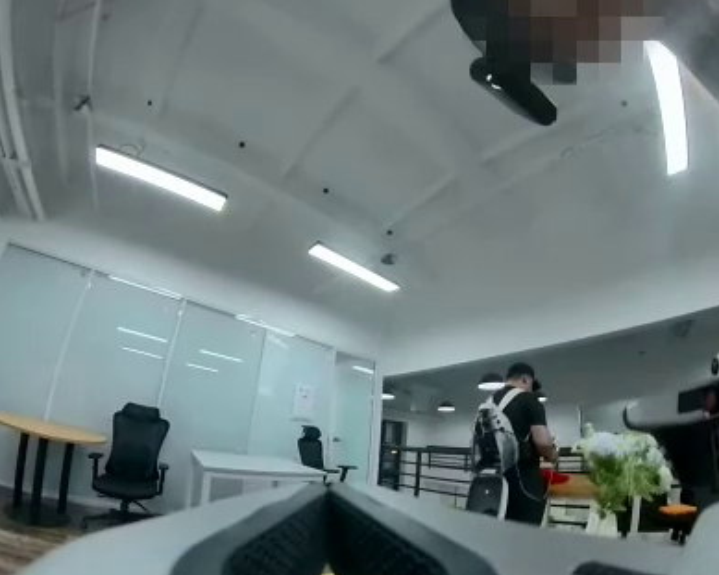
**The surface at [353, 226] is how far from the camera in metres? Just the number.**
3.46

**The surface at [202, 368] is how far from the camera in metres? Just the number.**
2.60

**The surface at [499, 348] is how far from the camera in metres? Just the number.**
3.16

